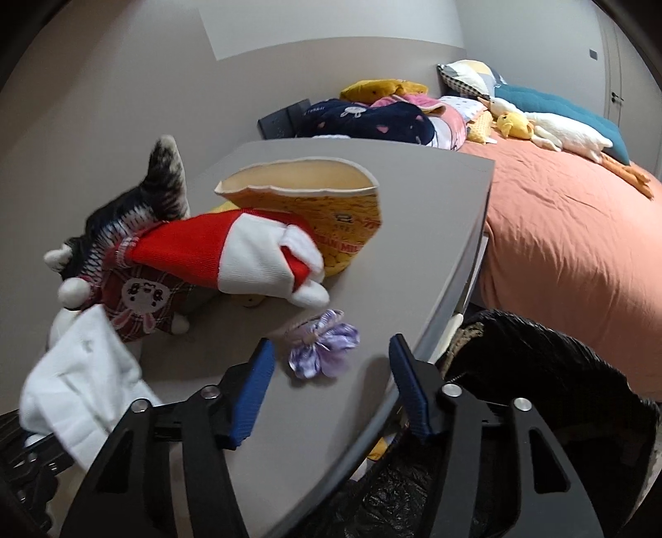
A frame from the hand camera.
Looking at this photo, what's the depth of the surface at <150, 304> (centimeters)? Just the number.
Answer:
12.1
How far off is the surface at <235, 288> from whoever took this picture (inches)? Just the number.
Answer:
3.6
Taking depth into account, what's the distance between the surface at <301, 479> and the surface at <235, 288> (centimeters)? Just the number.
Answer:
9.5
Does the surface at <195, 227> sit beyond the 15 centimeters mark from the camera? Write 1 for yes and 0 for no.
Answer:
0
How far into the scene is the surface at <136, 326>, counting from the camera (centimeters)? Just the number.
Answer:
11.9
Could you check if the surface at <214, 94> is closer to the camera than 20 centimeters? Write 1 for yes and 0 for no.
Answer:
0
